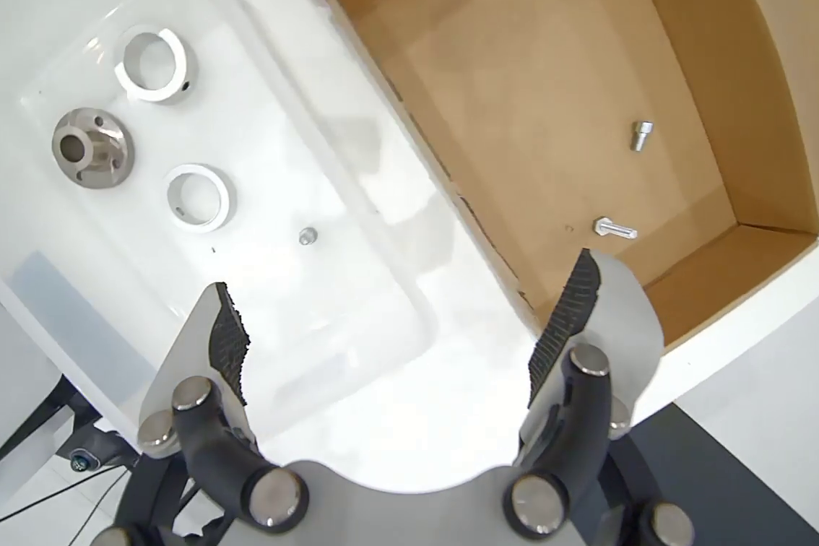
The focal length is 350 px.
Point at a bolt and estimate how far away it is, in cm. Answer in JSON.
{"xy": [306, 235], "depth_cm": 26.9}
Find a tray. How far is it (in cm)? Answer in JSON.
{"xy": [339, 308], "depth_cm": 28.9}
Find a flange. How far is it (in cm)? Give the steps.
Pixel: (94, 147)
Edges: (93, 108), (93, 188)
Apparent size = 188 − 108 = 80 px
Real size ≈ 5.5 cm
Depth = focal length × real size / apparent size = 350 × 5.5 / 80 = 24.1 cm
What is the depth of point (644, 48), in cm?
24.2
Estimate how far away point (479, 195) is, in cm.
26.7
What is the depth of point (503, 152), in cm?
25.9
